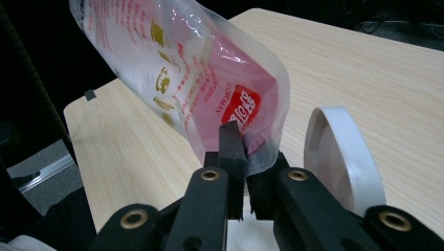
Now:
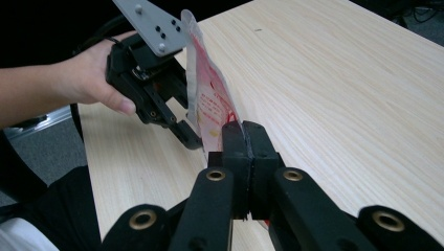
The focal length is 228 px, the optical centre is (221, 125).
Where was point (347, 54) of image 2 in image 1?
[291, 51]
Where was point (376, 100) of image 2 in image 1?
[317, 78]
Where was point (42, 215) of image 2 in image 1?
[42, 229]
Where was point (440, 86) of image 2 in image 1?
[364, 59]
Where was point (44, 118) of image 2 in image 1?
[37, 174]
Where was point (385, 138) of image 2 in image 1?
[328, 102]
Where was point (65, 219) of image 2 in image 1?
[64, 230]
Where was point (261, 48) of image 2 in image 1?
hidden
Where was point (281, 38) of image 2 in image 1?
hidden
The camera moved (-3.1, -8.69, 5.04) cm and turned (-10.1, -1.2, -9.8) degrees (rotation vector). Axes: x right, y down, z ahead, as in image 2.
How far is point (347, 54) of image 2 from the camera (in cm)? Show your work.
Same point in image 1: (291, 51)
Lens distortion: small
Corrected for the turn = (291, 51) rotated by (10.1, 1.2, 9.8) degrees = (318, 18)
Disparity in y = 18 - 54 = -36 px
Pixels from centre = 18 - 125 = -107 px
Depth = (focal length * move down - pixels from centre * move ahead) / disparity = (228 * (-8.69) - (-107) * 5.04) / (-36) = (-1981.32 - (-539.28)) / (-36) = -1442.04 / (-36) = 40.1 cm
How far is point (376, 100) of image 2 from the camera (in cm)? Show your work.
Same point in image 1: (317, 78)
Lens distortion: small
Corrected for the turn = (317, 78) rotated by (10.1, 1.2, 9.8) degrees = (338, 53)
Disparity in y = 53 - 100 = -47 px
Pixels from centre = 53 - 125 = -72 px
Depth = (focal length * move down - pixels from centre * move ahead) / disparity = (228 * (-8.69) - (-72) * 5.04) / (-47) = (-1981.32 - (-362.88)) / (-47) = -1618.44 / (-47) = 34.4 cm
